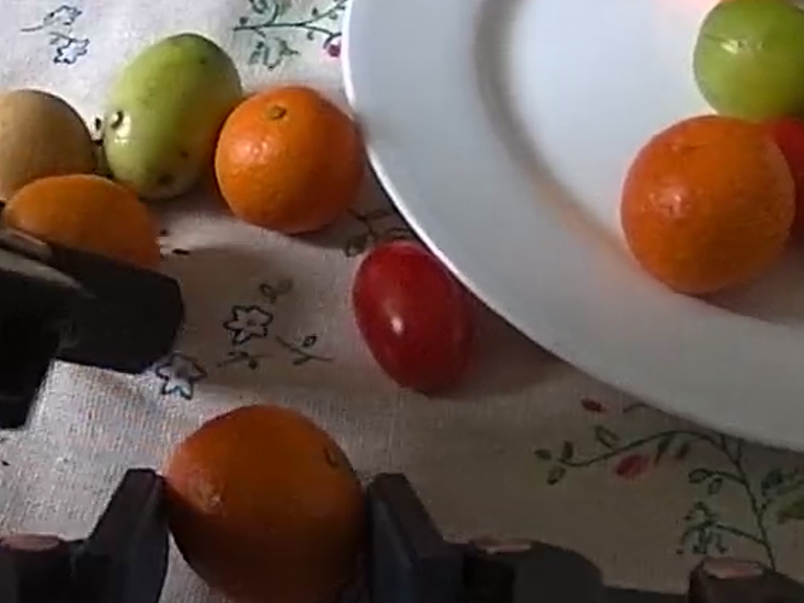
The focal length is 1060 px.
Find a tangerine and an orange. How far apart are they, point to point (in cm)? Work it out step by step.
Tangerine: at (285, 162), depth ≈ 19.7 cm
Orange: at (270, 514), depth ≈ 13.0 cm
Offset across the image ≈ 4.9 cm
Depth offset = 19.7 - 13.0 = 6.7 cm
Distance = √(offset across the image² + depth offset²) = √(4.9² + 6.7²) = 8.3 cm
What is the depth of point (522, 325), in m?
0.173
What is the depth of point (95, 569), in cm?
10.1
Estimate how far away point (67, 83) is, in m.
0.249
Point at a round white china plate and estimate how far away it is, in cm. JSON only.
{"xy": [522, 21], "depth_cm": 23.7}
